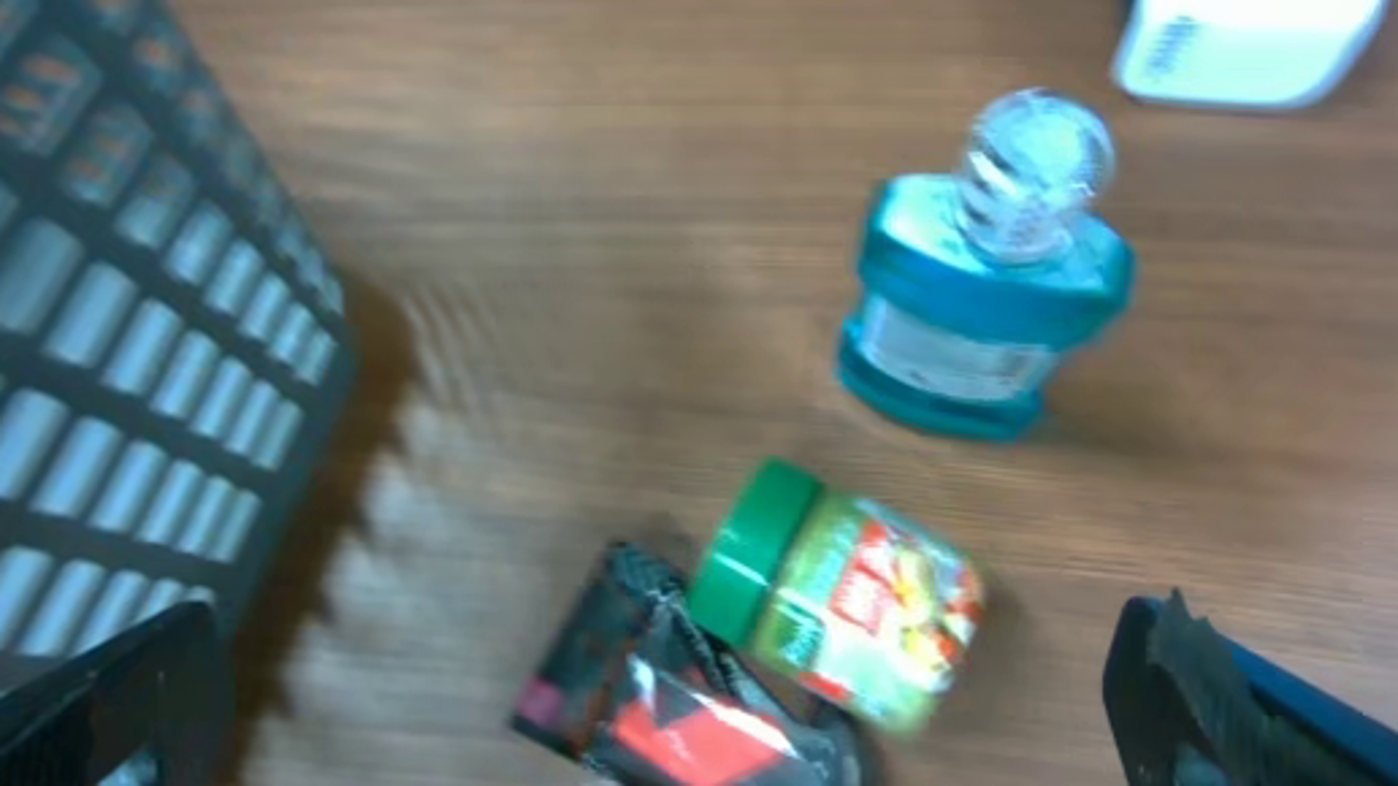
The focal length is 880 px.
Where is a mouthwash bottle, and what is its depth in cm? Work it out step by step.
Pixel: (998, 272)
Edge pixels: (864, 234), (1129, 291)
Size in the image = √((1129 - 864)² + (291 - 234)²) = 271 px
Physical size ≈ 7.3 cm
Depth = focal length · physical size / size in the image = 880 · 7.3 / 271 = 23.7 cm
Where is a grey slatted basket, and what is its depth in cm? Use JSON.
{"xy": [82, 361], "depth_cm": 22.6}
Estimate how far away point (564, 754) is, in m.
0.316
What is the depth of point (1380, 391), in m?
0.347
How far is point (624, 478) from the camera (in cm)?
36.6
